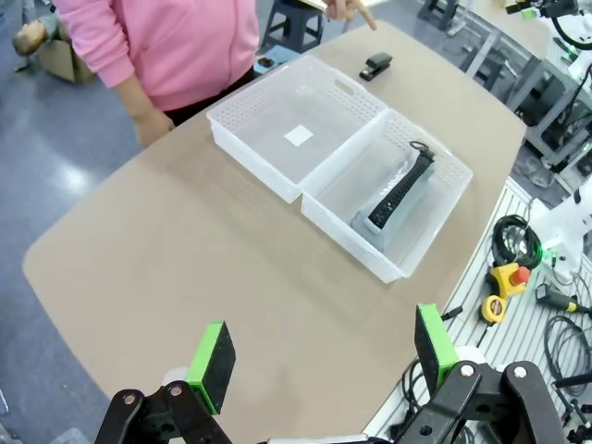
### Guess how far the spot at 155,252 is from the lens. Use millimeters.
Roughly 504 millimeters.

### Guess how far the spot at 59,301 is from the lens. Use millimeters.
Roughly 438 millimeters.

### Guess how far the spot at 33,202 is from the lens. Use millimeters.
Roughly 1417 millimeters.

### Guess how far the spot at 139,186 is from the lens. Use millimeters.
Roughly 550 millimeters.

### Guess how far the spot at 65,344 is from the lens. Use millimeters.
Roughly 1173 millimeters.

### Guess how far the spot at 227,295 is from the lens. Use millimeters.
Roughly 495 millimeters.

